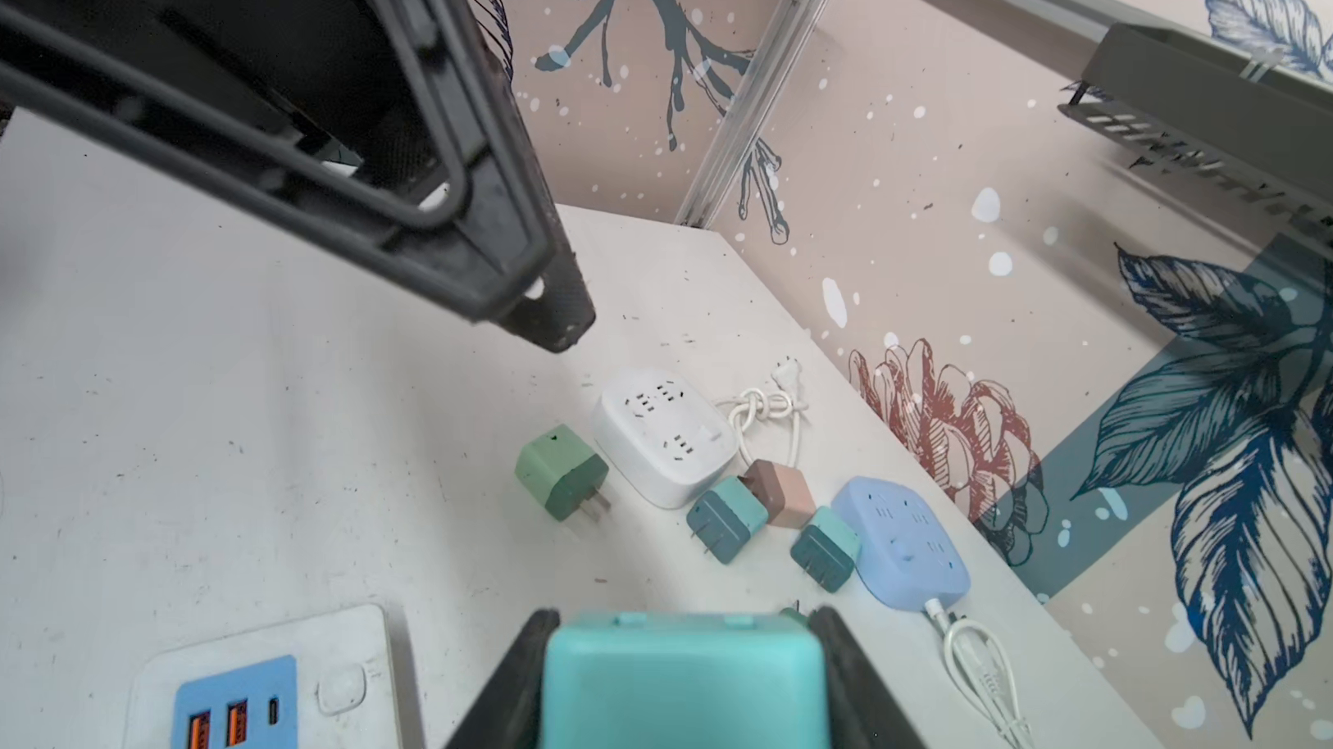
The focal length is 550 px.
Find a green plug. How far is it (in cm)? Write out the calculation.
Position in the image: (563, 469)
Edge pixels: (531, 442), (587, 497)
Apparent size = √((587 − 531)² + (497 − 442)²) = 78 px
True size ≈ 4.8 cm
Depth = focal length × true size ÷ apparent size = 550 × 4.8 ÷ 78 = 33.8 cm
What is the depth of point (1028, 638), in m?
0.471
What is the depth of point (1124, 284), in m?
0.510
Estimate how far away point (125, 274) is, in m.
0.332
